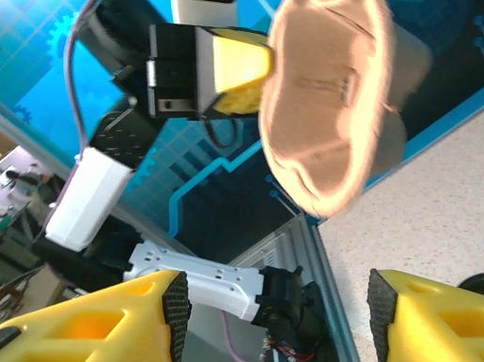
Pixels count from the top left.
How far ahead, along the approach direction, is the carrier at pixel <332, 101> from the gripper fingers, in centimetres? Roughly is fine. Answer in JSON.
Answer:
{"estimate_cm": 13}
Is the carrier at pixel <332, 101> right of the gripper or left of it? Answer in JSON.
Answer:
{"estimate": "right"}
